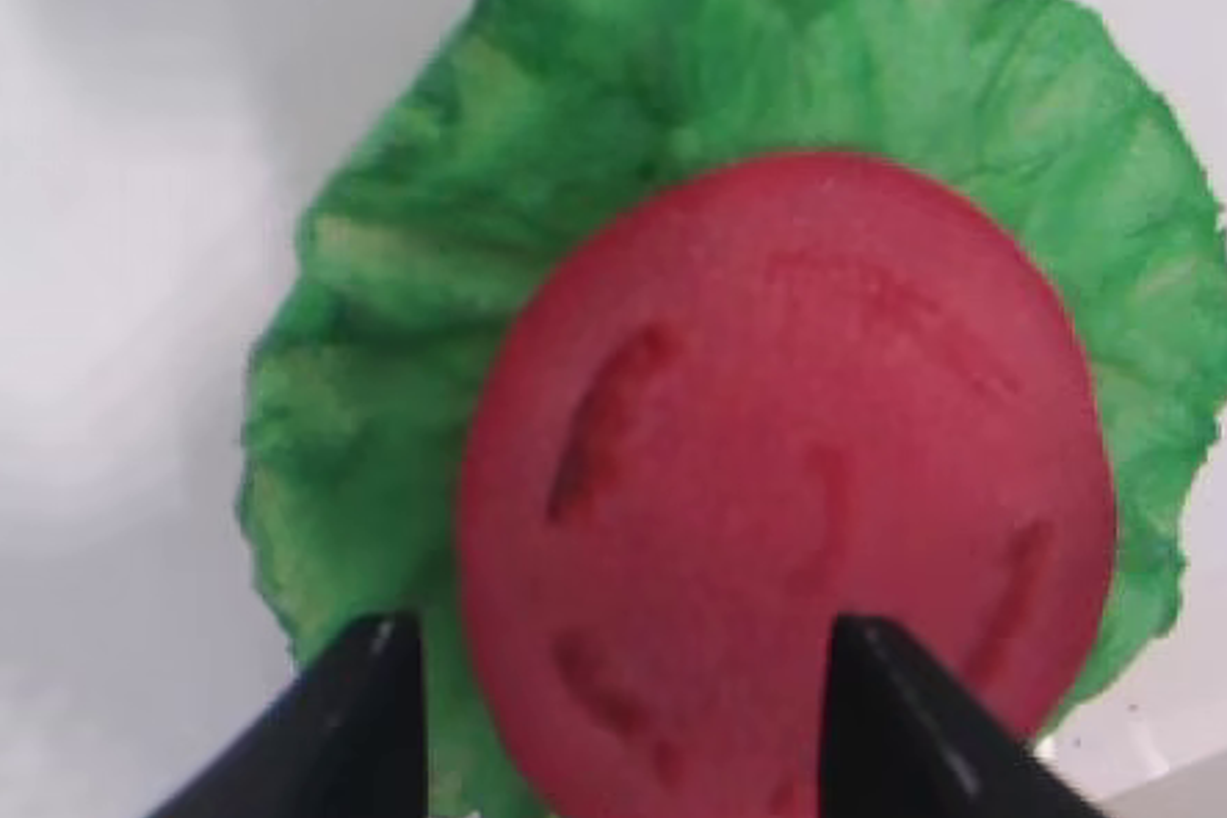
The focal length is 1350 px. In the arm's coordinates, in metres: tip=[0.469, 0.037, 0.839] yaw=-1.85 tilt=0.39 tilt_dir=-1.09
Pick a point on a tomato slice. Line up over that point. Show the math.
Tomato slice: at (791, 404)
Spot straight below the gripper: (564, 597)
Offset right in the image ~ 0.025 m
Offset up in the image ~ 0.020 m
Image right, in the arm's axes = (cos(yaw), sin(yaw)) = (cos(-1.85), sin(-1.85)) = (-0.276, -0.961)
Image up, in the arm's axes = (-sin(yaw), cos(yaw)) = (0.961, -0.276)
Move = offset right * image right + offset up * image up = 0.025 * (-0.276, -0.961) + 0.020 * (0.961, -0.276) = (0.012, -0.030) m
Goal = tip + move = (0.469, 0.037) + (0.012, -0.030) = (0.481, 0.007) m
Distance to move = sqrt(0.012**2 + (-0.030)**2) = 0.032 m
Lined up before moving (within 0.02 m)? 0.032 >= 0.02, so no
